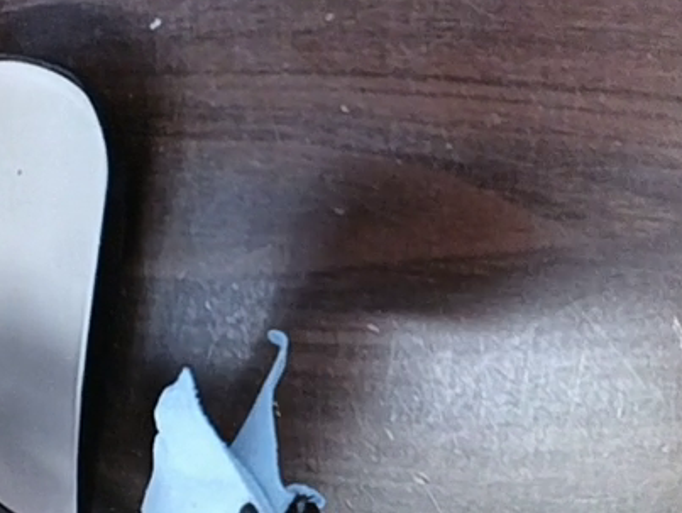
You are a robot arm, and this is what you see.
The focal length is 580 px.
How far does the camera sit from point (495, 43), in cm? I'd say 10.9 centimeters.
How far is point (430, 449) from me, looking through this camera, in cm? The camera is 14.1 centimeters from point (430, 449).
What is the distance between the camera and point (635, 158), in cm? Roughly 10.9 centimeters from the viewpoint.
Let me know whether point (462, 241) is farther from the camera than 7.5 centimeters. yes
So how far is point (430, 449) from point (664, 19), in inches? Straight line: 4.5 inches.
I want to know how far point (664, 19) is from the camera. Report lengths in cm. Estimated at 9.9 centimeters.
